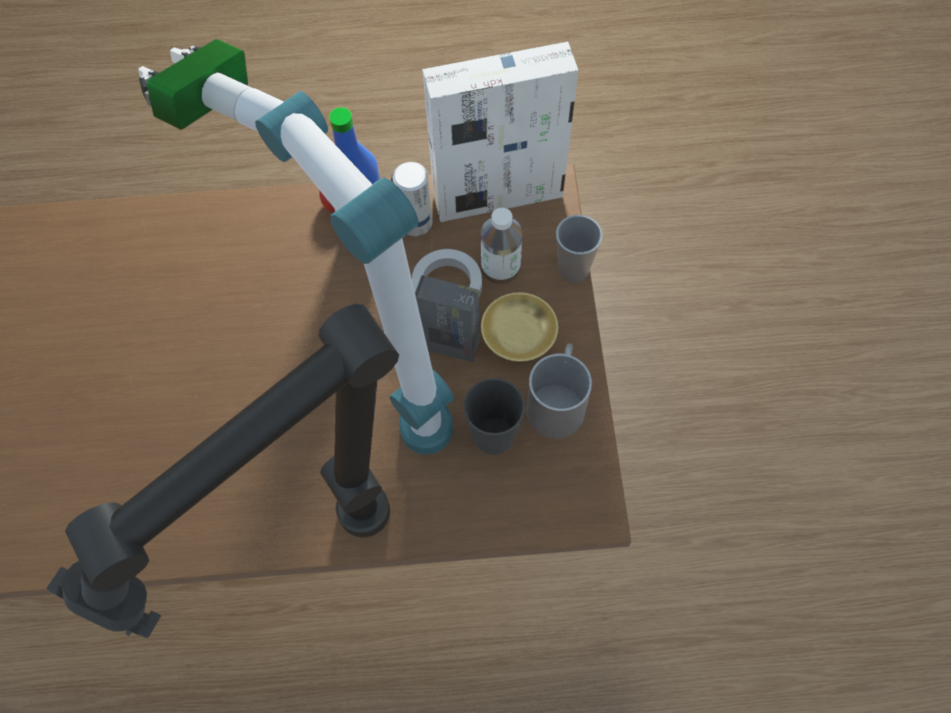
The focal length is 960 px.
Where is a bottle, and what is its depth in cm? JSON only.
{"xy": [501, 247], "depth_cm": 142.1}
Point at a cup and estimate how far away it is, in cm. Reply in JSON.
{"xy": [494, 413], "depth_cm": 140.4}
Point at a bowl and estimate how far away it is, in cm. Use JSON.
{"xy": [519, 326], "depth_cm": 147.9}
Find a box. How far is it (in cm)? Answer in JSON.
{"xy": [448, 317], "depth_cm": 134.3}
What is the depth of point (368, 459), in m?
1.15
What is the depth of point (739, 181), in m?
2.44
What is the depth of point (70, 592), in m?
1.01
